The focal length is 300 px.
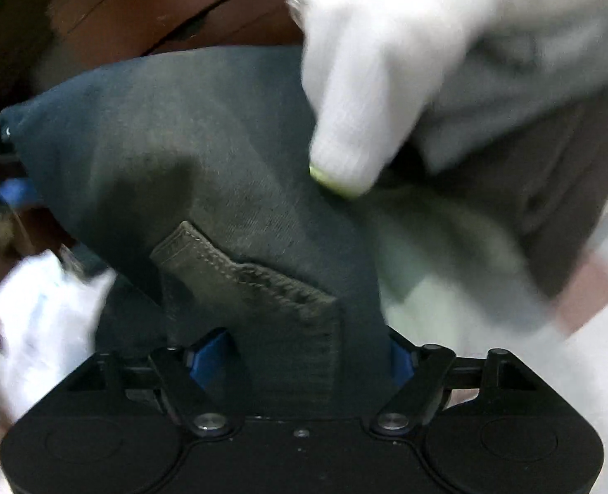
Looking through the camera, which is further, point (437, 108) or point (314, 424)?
point (437, 108)

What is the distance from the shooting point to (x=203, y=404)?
6.1 centimetres

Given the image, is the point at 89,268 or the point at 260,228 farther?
the point at 89,268

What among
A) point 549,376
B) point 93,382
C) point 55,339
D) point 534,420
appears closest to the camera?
point 534,420

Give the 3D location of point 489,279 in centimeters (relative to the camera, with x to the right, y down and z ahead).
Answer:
(11.1, 1.8, 16.0)

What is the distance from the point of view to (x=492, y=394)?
0.195 ft

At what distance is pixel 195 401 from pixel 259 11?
45.7cm

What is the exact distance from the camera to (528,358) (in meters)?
0.125

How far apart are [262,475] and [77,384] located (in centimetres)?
5.9

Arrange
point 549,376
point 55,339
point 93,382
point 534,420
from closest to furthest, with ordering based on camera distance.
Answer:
point 534,420, point 93,382, point 549,376, point 55,339

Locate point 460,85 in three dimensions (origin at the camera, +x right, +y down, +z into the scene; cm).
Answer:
(6.8, -7.1, 10.9)

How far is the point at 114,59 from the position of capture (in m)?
0.326

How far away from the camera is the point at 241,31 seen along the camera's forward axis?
0.349 metres

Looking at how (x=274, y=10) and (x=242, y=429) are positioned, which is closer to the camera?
(x=242, y=429)

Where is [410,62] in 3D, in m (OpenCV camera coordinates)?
(0.043, -0.075, 0.104)

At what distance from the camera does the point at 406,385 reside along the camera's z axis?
0.070 m

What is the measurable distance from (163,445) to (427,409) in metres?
0.057

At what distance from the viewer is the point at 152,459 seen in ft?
0.132

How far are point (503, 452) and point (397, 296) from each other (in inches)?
5.85

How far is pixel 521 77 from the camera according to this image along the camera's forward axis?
0.099 m

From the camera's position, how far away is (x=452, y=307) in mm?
167

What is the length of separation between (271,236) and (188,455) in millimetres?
89

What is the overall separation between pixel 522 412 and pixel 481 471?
2.3 centimetres
